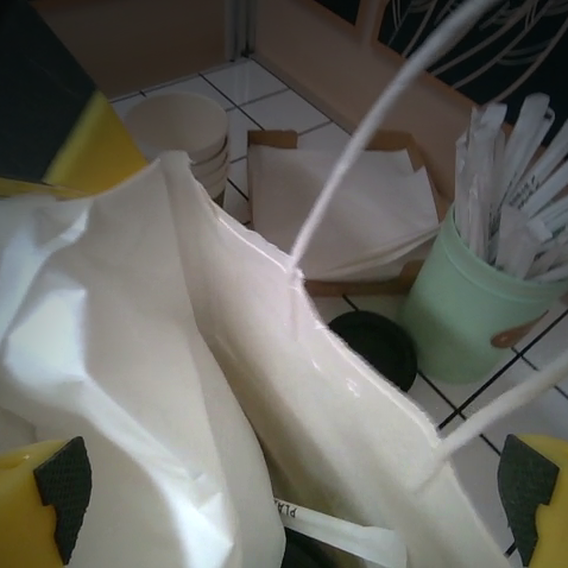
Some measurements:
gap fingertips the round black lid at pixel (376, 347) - 356 millimetres
